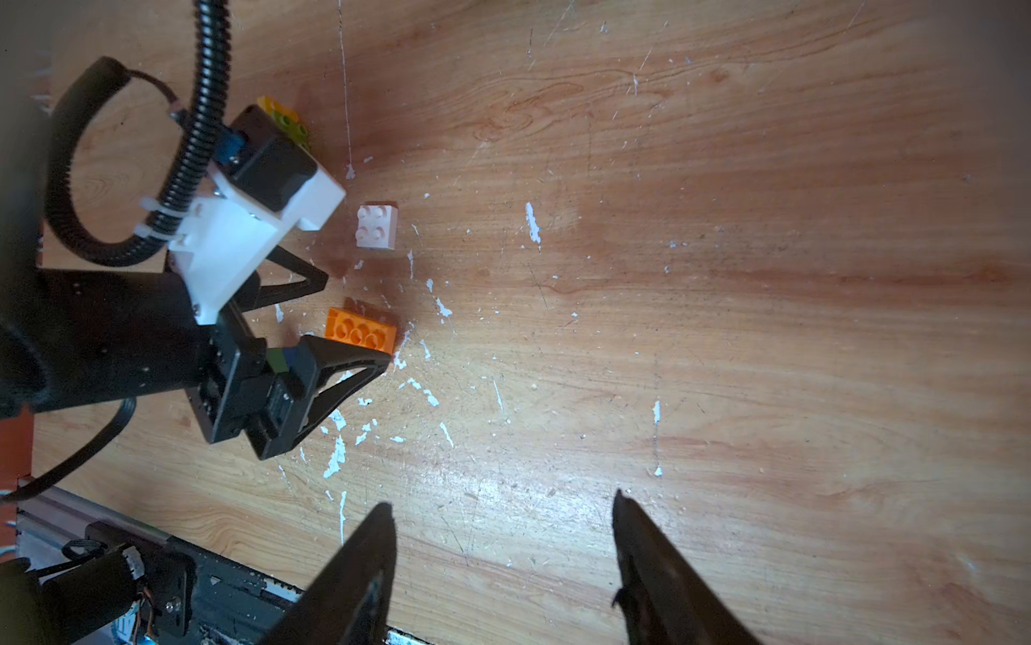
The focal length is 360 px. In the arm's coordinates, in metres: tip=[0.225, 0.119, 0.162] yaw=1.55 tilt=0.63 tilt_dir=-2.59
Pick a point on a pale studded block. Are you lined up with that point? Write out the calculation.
Pale studded block: pixel (377, 216)
Going straight down, the gripper lands at: (592, 410)
Error right in the picture ≈ -0.175 m
Error up in the picture ≈ 0.136 m
Picture right, in the arm's axes = (cos(yaw), sin(yaw)) = (cos(1.55), sin(1.55)) = (0.021, 1.000)
Picture up, in the arm's axes = (-sin(yaw), cos(yaw)) = (-1.000, 0.021)
Move = error right × picture right + error up × picture up = -0.175 × (0.021, 1.000) + 0.136 × (-1.000, 0.021) = (-0.140, -0.172) m
Goal = tip + move = (0.225, 0.119) + (-0.140, -0.172) = (0.085, -0.053) m
Distance to move = √((-0.140)² + (-0.172)²) = 0.222 m
Lined up (within 0.02 m)? 0.222 ≥ 0.02, so no
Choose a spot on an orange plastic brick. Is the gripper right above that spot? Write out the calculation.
Orange plastic brick: pixel (349, 328)
Going straight down, the gripper lands at: (592, 410)
Error right in the picture ≈ -0.193 m
Error up in the picture ≈ 0.050 m
Picture right, in the arm's axes = (cos(yaw), sin(yaw)) = (cos(1.55), sin(1.55)) = (0.021, 1.000)
Picture up, in the arm's axes = (-sin(yaw), cos(yaw)) = (-1.000, 0.021)
Move = error right × picture right + error up × picture up = -0.193 × (0.021, 1.000) + 0.050 × (-1.000, 0.021) = (-0.054, -0.192) m
Goal = tip + move = (0.225, 0.119) + (-0.054, -0.192) = (0.171, -0.073) m
Distance to move = √((-0.054)² + (-0.192)²) = 0.199 m
Lined up (within 0.02 m)? 0.199 ≥ 0.02, so no
